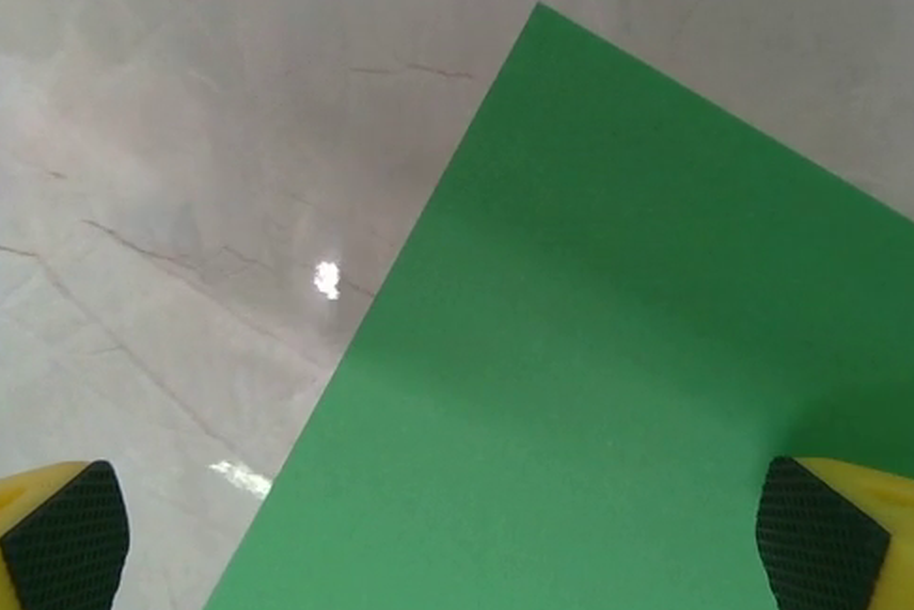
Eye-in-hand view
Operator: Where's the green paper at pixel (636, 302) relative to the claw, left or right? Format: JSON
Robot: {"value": "right"}
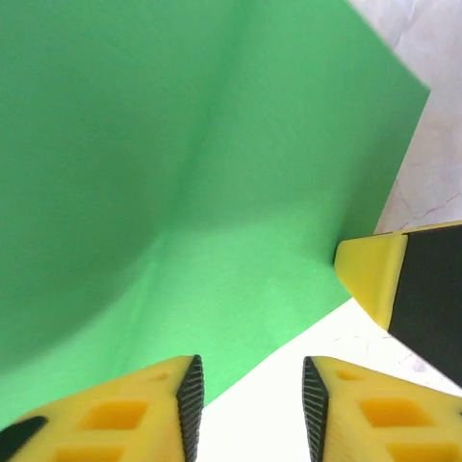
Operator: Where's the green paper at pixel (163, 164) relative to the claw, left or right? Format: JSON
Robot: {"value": "left"}
